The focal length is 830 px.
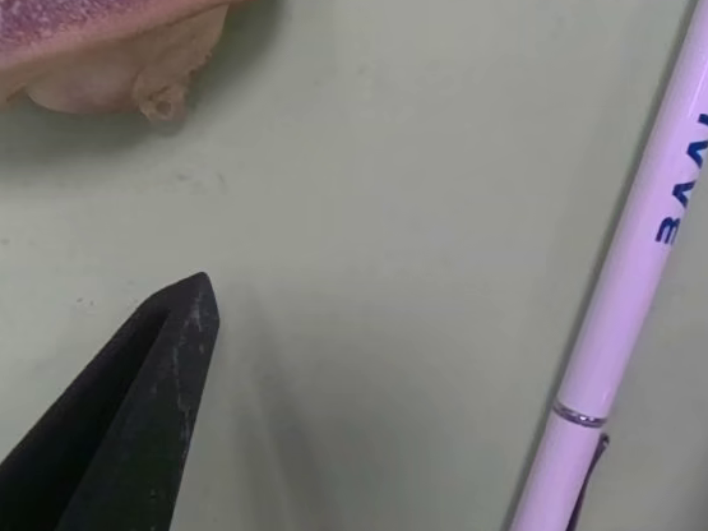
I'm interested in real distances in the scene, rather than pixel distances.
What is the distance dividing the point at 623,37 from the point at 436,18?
28 mm

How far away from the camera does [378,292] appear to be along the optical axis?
0.14 meters

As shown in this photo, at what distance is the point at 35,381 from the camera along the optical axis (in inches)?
5.80

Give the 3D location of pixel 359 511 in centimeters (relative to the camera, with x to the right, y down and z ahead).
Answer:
(0.1, 4.3, 14.4)

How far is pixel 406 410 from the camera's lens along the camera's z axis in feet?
0.46

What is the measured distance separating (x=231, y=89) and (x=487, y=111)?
0.131ft

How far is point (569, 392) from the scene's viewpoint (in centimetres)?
12.9

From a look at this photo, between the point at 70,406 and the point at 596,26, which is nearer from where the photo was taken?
the point at 70,406

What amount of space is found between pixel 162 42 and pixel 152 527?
0.06 meters

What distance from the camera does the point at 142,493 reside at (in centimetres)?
9.4

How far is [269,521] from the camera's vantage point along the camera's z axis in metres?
0.15

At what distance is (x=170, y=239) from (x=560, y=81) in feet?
0.22

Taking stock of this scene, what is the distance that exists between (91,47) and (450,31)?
0.172 feet

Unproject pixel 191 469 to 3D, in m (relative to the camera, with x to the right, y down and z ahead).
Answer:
(-0.028, 0.036, 0.146)

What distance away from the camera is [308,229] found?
13.6 cm

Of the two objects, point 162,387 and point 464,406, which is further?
point 464,406

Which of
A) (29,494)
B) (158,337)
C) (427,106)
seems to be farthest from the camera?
(427,106)

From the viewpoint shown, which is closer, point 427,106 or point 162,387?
point 162,387

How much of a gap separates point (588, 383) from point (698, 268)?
0.085 feet

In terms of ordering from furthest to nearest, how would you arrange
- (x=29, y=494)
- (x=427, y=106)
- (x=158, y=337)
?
(x=427, y=106) > (x=158, y=337) > (x=29, y=494)

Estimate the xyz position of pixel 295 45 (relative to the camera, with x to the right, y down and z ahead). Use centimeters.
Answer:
(-0.8, -3.3, 13.1)

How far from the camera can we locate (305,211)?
136 mm

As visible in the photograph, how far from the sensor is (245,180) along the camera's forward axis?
0.446 ft
